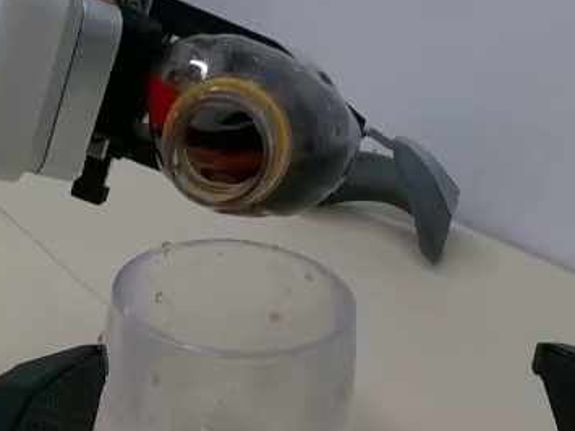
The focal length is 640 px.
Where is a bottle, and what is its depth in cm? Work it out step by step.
Pixel: (271, 102)
Edges: (255, 41), (255, 214)
Size in the image = 214 - 41 = 173 px
Actual size ≈ 4.2 cm
Depth = focal length × actual size / size in the image = 640 × 4.2 / 173 = 15.5 cm
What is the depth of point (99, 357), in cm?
9.8
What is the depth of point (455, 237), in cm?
63.3
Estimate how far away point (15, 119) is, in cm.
13.5
